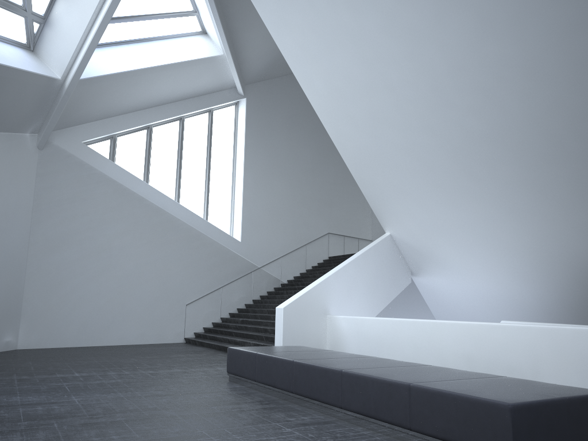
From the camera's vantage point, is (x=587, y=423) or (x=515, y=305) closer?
(x=587, y=423)

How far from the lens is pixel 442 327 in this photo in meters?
9.67

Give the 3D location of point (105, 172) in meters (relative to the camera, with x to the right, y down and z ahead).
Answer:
(-5.91, -1.50, 15.95)

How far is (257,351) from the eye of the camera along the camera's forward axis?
823 cm

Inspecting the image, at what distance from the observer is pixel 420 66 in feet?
31.7

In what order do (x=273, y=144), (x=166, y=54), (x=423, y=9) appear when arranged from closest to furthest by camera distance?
(x=423, y=9)
(x=166, y=54)
(x=273, y=144)

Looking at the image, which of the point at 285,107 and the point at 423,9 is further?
the point at 285,107

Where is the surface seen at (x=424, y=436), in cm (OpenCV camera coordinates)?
(122, 203, 478)

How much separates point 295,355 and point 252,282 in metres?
12.3

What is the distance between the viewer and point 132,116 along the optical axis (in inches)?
663

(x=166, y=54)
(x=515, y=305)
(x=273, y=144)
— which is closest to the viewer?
(x=515, y=305)

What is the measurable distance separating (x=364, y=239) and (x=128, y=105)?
43.9 feet

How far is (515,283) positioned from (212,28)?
1178 cm

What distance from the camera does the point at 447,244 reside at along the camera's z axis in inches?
566

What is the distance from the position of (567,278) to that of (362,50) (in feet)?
22.5

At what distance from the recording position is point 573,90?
7.71 meters

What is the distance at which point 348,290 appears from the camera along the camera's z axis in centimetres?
1414

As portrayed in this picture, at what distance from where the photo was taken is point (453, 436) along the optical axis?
447 centimetres

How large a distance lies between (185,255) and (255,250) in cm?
327

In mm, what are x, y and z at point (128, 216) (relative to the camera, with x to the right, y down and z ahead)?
(-5310, -139, 16379)

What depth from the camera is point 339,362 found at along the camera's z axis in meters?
6.79

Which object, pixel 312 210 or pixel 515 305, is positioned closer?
pixel 515 305

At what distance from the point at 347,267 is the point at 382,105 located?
15.7 ft
